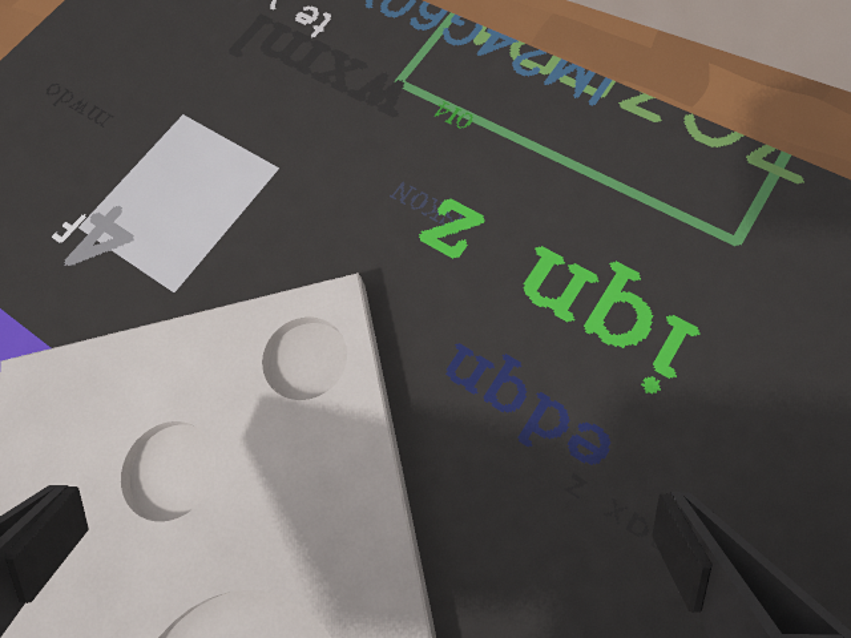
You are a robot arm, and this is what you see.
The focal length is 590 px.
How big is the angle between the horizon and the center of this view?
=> 68°
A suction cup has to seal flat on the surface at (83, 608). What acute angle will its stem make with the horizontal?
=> 90°
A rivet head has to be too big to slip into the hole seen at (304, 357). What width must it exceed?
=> 20 millimeters
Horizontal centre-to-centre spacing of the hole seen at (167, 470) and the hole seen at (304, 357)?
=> 39 millimeters
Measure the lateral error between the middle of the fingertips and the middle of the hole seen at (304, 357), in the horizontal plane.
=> 42 millimeters
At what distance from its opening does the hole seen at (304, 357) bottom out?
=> 4 millimeters
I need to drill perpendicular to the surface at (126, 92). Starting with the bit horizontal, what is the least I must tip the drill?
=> 90°
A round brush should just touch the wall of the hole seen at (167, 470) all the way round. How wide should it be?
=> 22 millimeters
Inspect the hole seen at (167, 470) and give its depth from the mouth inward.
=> 4 millimeters
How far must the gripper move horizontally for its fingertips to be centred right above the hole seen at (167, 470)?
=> 52 millimeters
